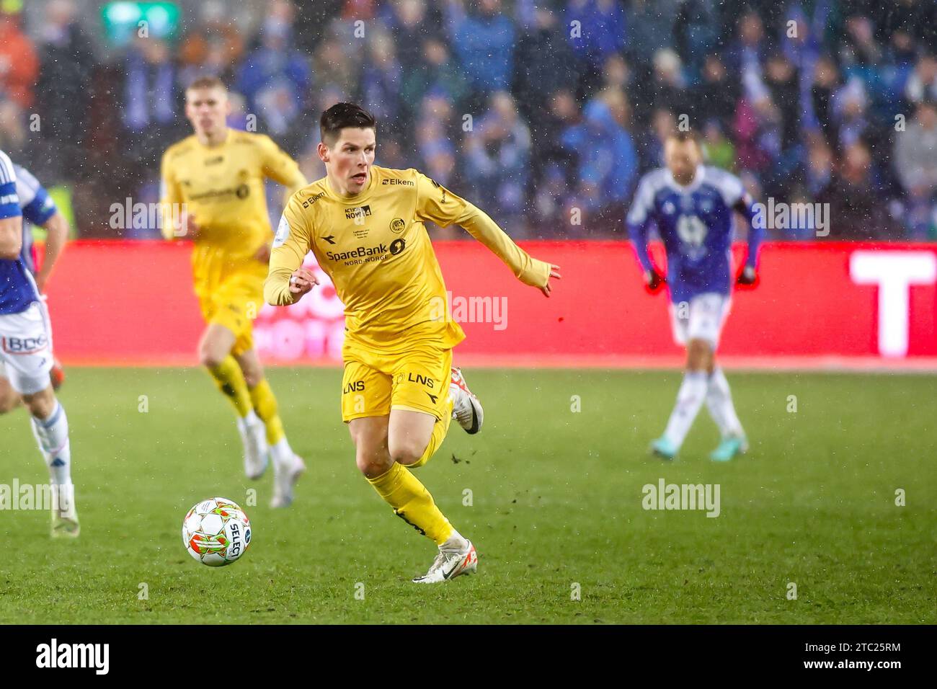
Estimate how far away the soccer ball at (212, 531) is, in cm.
999.2
